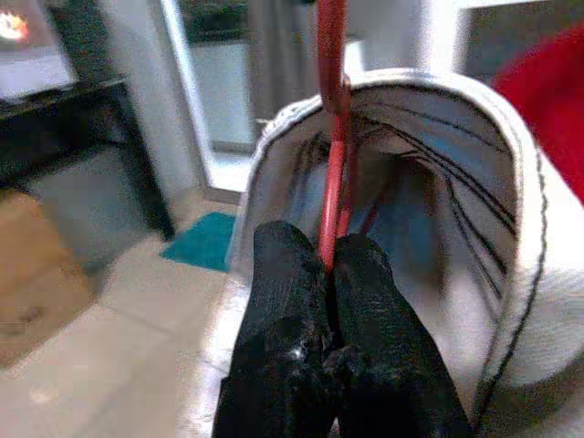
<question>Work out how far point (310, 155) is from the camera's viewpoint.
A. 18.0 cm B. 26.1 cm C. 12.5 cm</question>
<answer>C</answer>
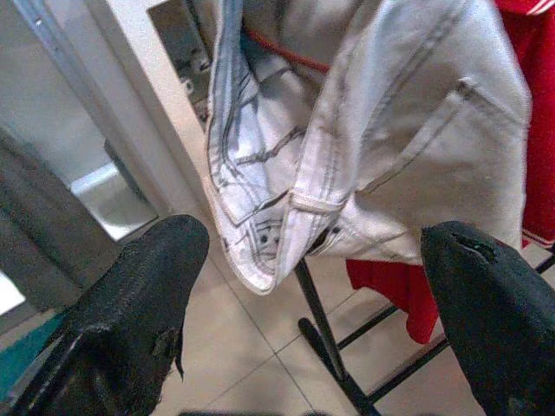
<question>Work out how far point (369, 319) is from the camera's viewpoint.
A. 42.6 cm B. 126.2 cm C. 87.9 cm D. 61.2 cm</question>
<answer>C</answer>
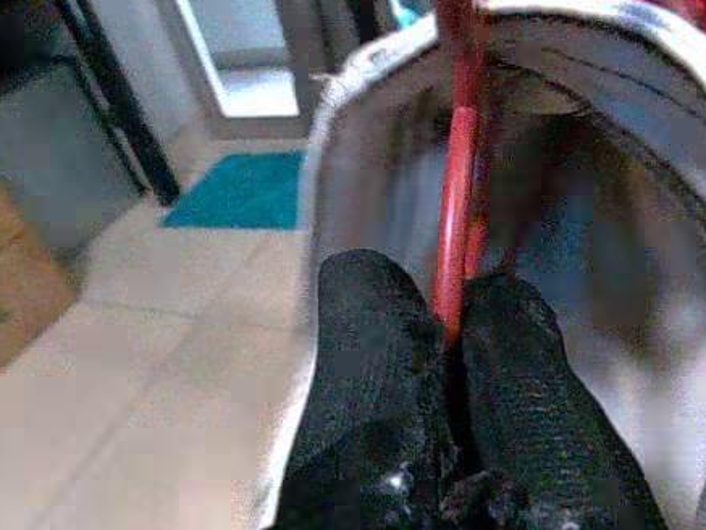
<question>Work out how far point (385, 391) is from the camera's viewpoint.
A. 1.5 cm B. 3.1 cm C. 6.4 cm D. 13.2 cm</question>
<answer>C</answer>
